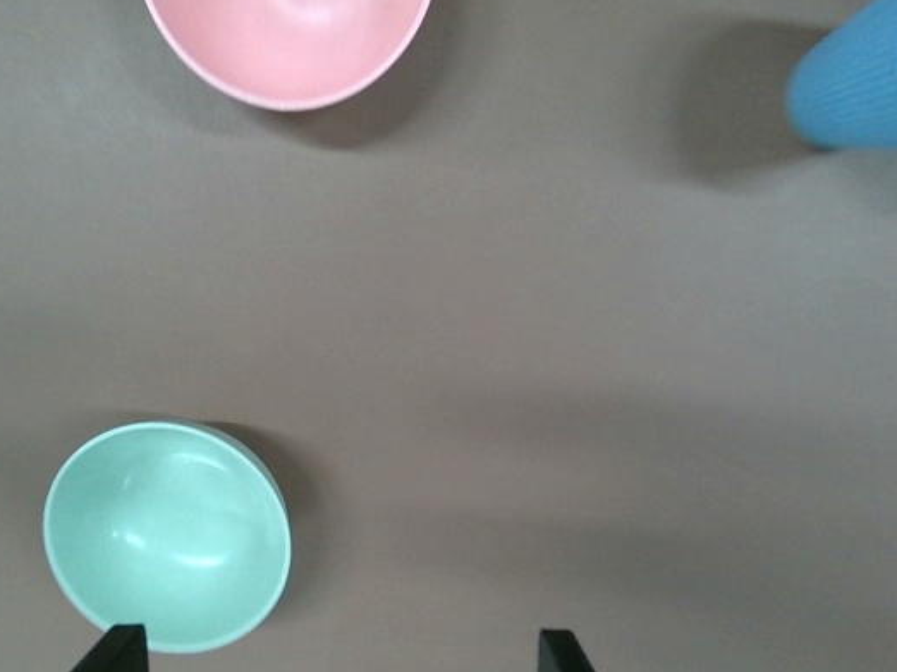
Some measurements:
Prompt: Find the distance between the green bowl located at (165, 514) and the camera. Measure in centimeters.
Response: 40.9 cm

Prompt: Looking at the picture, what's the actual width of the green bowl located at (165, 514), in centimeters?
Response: 13.3 cm

